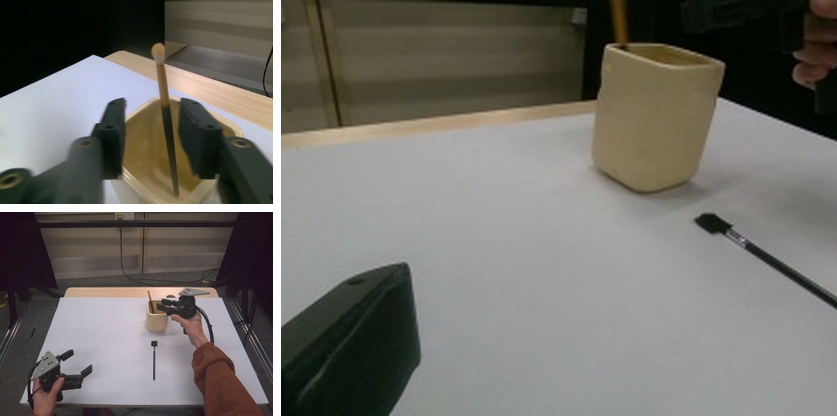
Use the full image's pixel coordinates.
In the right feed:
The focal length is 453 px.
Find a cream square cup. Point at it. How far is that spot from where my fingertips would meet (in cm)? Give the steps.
Where the fingertips would meet: at (623, 279), depth ≈ 11.4 cm
Cream square cup: at (657, 115), depth ≈ 35.4 cm
Forward = object depth - fingertip depth = 35.4 - 11.4 = 24.0 cm
Right of the fingertips ≈ 4.6 cm
Down from the fingertips ≈ -11.3 cm
Total distance = sqrt(forward^2 + right^2 + down^2) = sqrt(24.0^2 + 4.6^2 + (-11.3)^2) = 26.9 cm
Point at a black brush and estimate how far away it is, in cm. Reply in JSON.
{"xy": [768, 254], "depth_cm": 34.2}
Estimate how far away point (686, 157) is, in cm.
39.7
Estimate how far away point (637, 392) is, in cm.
21.9
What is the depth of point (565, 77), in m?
1.840
